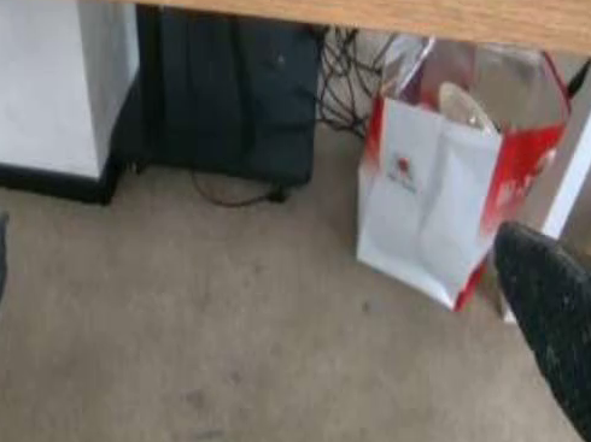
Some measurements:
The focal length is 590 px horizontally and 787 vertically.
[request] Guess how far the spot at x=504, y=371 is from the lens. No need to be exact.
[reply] Approx. 95 cm
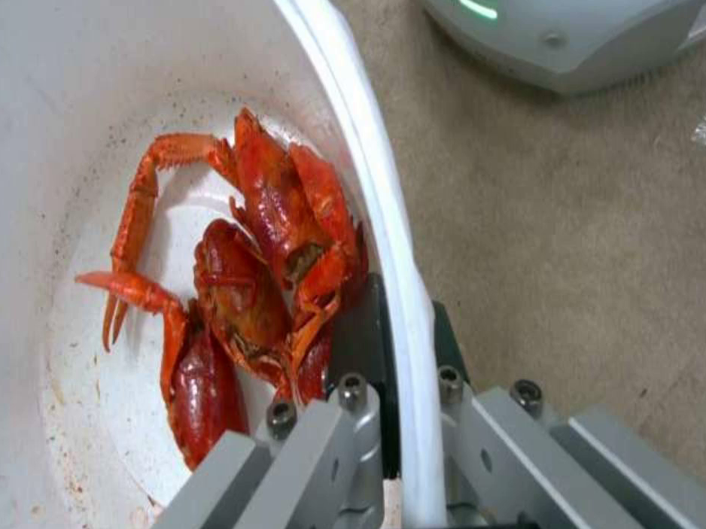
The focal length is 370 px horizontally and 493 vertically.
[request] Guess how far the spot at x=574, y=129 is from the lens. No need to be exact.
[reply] Approx. 61 cm
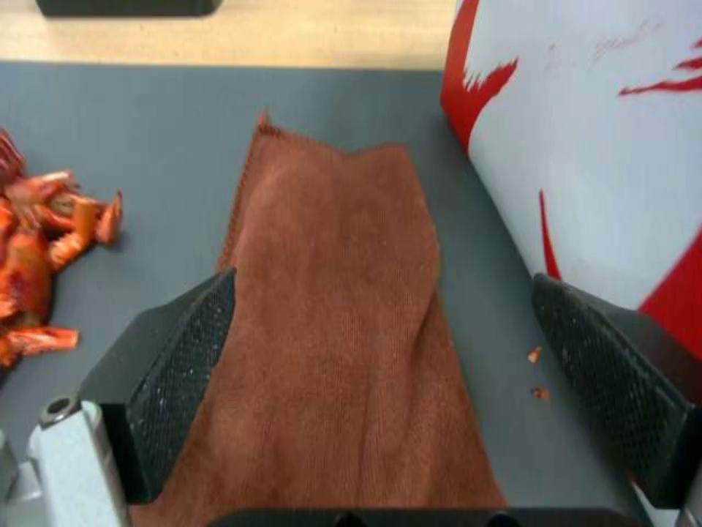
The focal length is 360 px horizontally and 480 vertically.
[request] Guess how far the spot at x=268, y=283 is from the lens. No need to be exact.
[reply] Approx. 19 cm
